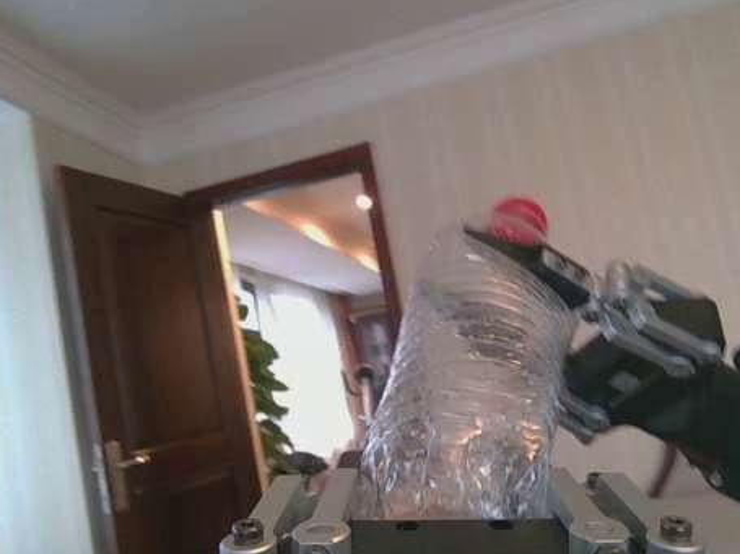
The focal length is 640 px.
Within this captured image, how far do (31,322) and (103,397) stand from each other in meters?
0.391

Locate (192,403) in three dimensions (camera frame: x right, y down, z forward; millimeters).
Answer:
(-723, 522, 2638)

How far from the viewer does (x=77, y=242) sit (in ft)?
7.639

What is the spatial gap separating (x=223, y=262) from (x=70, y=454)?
110.1 cm

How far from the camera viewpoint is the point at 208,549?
2.489 m

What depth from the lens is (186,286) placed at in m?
2.780

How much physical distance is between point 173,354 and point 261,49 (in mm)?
1298

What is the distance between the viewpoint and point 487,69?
8.837 ft

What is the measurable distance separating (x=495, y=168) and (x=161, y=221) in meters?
1.405

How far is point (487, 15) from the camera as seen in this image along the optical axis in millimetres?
2681

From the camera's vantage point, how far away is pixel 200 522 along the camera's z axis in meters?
2.508

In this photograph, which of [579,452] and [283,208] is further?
[283,208]

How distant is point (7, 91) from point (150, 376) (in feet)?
3.682

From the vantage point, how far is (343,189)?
2.890 meters

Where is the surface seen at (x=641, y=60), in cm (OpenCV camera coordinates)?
(107.2, -85.2, 251.3)

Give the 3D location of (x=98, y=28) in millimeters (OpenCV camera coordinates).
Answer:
(-977, -896, 2420)

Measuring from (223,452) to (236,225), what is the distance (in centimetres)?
105.5

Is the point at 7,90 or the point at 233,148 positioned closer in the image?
the point at 7,90

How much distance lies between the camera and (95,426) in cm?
220.6

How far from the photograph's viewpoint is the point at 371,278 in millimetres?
2845
